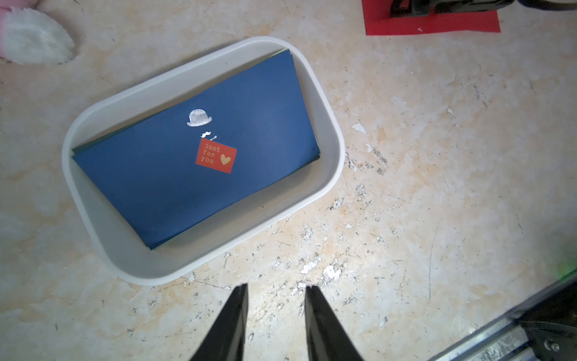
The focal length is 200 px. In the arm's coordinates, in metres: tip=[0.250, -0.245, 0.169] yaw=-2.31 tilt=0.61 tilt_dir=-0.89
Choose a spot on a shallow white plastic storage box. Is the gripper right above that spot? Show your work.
Shallow white plastic storage box: at (107, 226)
Spot straight below the gripper: (266, 241)
Offset right in the picture ≈ -0.146 m
Offset up in the picture ≈ 0.024 m
Picture right, in the arm's axes = (cos(yaw), sin(yaw)) = (cos(-2.31), sin(-2.31)) = (-0.674, -0.739)
Picture up, in the arm's axes = (-sin(yaw), cos(yaw)) = (0.739, -0.674)
Move = offset right * picture right + offset up * picture up = -0.146 * (-0.674, -0.739) + 0.024 * (0.739, -0.674) = (0.116, 0.092) m
Target = tip + move = (0.250, -0.245) + (0.116, 0.092) = (0.366, -0.153) m
Length of the move = sqrt(0.116^2 + 0.092^2) = 0.148 m
Lined up (within 0.02 m)? 0.148 >= 0.02, so no
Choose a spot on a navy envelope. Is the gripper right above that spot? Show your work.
Navy envelope: at (165, 192)
Spot straight below the gripper: (266, 241)
Offset right in the picture ≈ -0.103 m
Offset up in the picture ≈ 0.054 m
Picture right, in the arm's axes = (cos(yaw), sin(yaw)) = (cos(-2.31), sin(-2.31)) = (-0.674, -0.739)
Picture up, in the arm's axes = (-sin(yaw), cos(yaw)) = (0.739, -0.674)
Move = offset right * picture right + offset up * picture up = -0.103 * (-0.674, -0.739) + 0.054 * (0.739, -0.674) = (0.109, 0.040) m
Target = tip + move = (0.250, -0.245) + (0.109, 0.040) = (0.359, -0.205) m
Length of the move = sqrt(0.109^2 + 0.040^2) = 0.116 m
Lined up (within 0.02 m)? 0.116 >= 0.02, so no
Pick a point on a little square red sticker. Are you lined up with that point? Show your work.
Little square red sticker: at (217, 155)
Spot straight below the gripper: (266, 241)
Offset right in the picture ≈ -0.053 m
Offset up in the picture ≈ 0.089 m
Picture right, in the arm's axes = (cos(yaw), sin(yaw)) = (cos(-2.31), sin(-2.31)) = (-0.674, -0.739)
Picture up, in the arm's axes = (-sin(yaw), cos(yaw)) = (0.739, -0.674)
Move = offset right * picture right + offset up * picture up = -0.053 * (-0.674, -0.739) + 0.089 * (0.739, -0.674) = (0.101, -0.021) m
Target = tip + move = (0.250, -0.245) + (0.101, -0.021) = (0.351, -0.266) m
Length of the move = sqrt(0.101^2 + (-0.021)^2) = 0.103 m
Lined up (within 0.02 m)? 0.103 >= 0.02, so no
